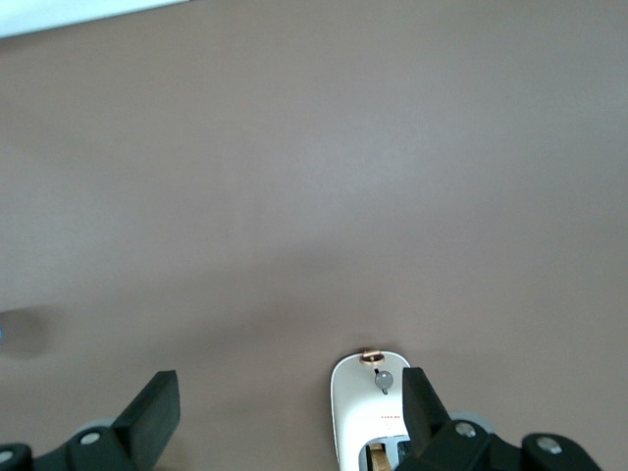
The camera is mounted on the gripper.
1. What's the depth of the spot at x=543, y=286 in this frame? A rough figure will do.
25 inches.
2. the depth at the spot at x=533, y=122? A rough figure will do.
24 inches.
3. How far apart are the spot at x=166, y=32 and the spot at x=431, y=381 in real space, point to point? A rough figure will do.
28 inches.
4. I want to know how far the spot at x=166, y=32 is from the camera. A rough figure will do.
23 inches.
